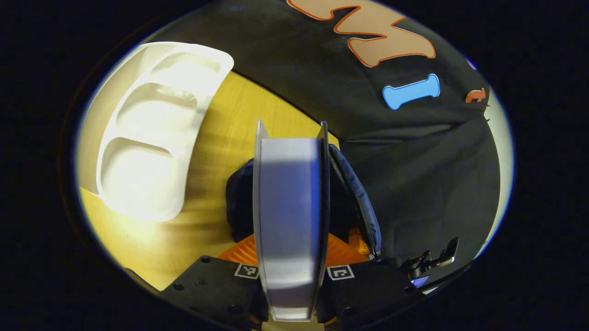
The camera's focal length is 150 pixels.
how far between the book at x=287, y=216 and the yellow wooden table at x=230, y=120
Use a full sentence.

The straight-line distance between the book at x=287, y=216 and the yellow wooden table at x=230, y=120 is 295 millimeters.

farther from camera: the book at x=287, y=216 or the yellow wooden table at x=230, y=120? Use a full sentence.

Comparing the yellow wooden table at x=230, y=120 and the book at x=287, y=216, the more distant object is the yellow wooden table.

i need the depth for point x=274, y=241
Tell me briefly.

The distance from the camera to point x=274, y=241 is 71 millimeters.

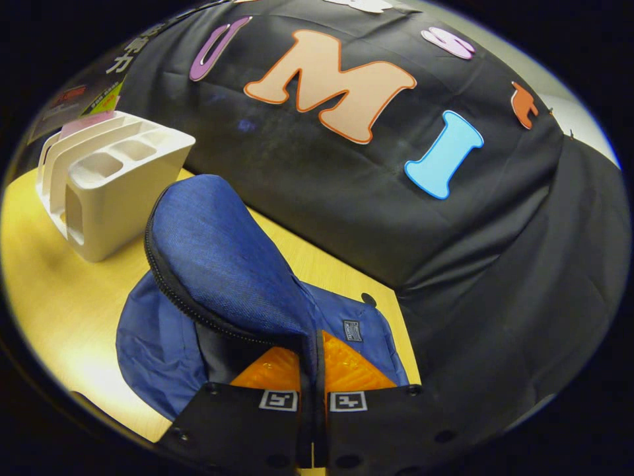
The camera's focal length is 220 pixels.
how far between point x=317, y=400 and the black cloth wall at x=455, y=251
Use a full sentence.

The straight-line distance between point x=317, y=400 and the black cloth wall at x=455, y=251 is 736 millimeters.

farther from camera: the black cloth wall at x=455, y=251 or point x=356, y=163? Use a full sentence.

Comparing point x=356, y=163 and the black cloth wall at x=455, y=251, the more distant object is the black cloth wall at x=455, y=251.

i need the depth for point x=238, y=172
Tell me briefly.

The distance from the camera to point x=238, y=172 is 560 millimeters.

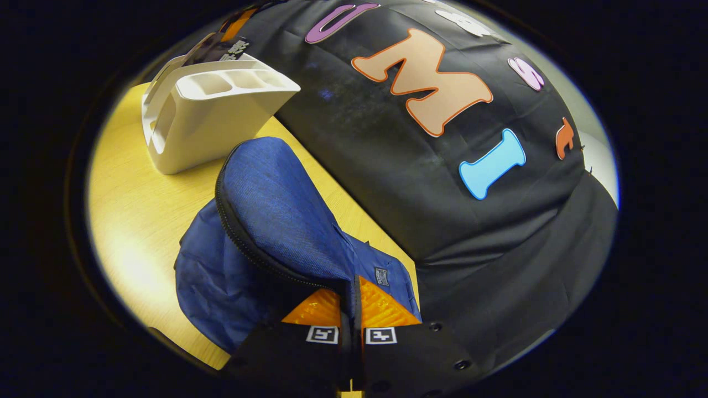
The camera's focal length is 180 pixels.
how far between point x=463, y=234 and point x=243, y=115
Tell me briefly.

The straight-line distance between point x=463, y=234 and point x=243, y=115 is 776 millimeters.

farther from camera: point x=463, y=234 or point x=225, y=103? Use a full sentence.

Comparing point x=225, y=103 and point x=463, y=234, the more distant object is point x=463, y=234.

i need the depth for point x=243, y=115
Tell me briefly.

The distance from the camera to point x=243, y=115 is 198 millimeters.

